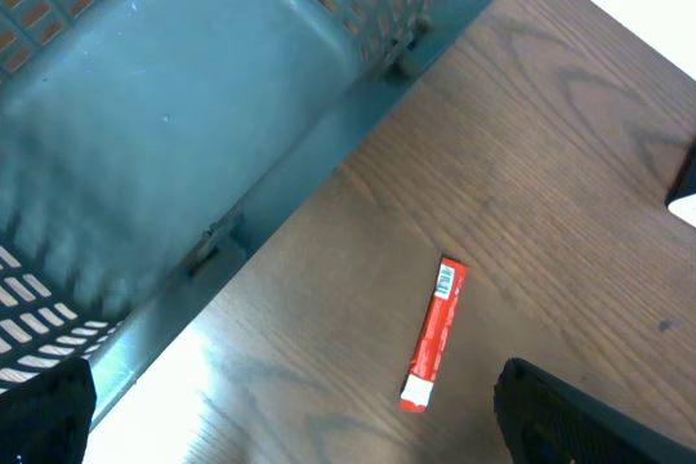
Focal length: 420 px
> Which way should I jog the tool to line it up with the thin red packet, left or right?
right
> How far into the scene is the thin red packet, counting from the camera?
426 millimeters
